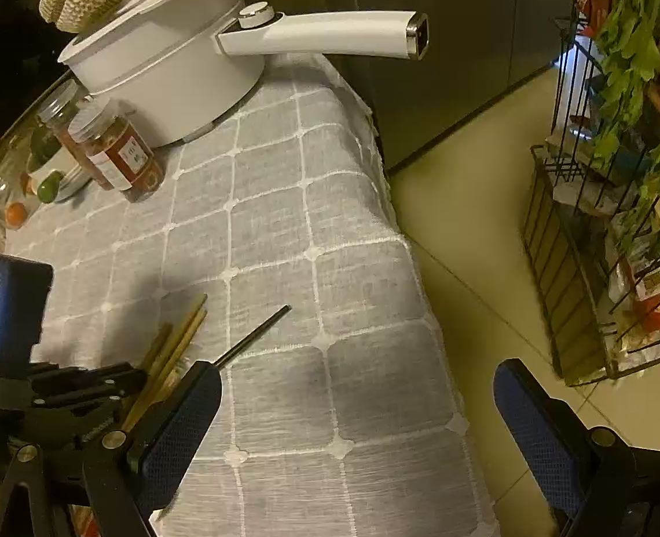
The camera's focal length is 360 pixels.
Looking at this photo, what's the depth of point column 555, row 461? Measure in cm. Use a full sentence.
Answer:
Point column 555, row 461 is at a depth of 6.1 cm.
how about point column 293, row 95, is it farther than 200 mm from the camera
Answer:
yes
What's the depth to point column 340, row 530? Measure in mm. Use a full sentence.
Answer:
In camera coordinates, point column 340, row 530 has a depth of 167 mm.
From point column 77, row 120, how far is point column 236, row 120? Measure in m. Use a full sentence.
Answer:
Measured point to point, point column 77, row 120 and point column 236, row 120 are 0.183 m apart.
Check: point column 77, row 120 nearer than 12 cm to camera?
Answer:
no
